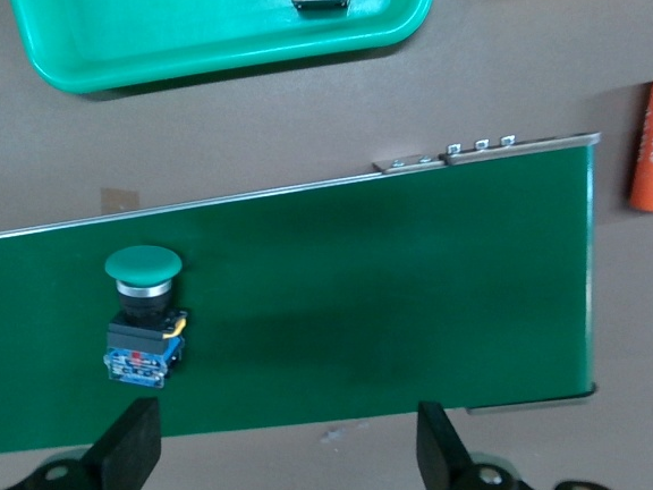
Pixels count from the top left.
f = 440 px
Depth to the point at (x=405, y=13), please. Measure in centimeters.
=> approx. 26.2 centimeters
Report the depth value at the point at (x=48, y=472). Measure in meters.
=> approx. 0.102 meters
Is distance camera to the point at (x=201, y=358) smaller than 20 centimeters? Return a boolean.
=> false
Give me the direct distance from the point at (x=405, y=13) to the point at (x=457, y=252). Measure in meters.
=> approx. 0.145 meters
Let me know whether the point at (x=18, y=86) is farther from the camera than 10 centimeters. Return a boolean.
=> true
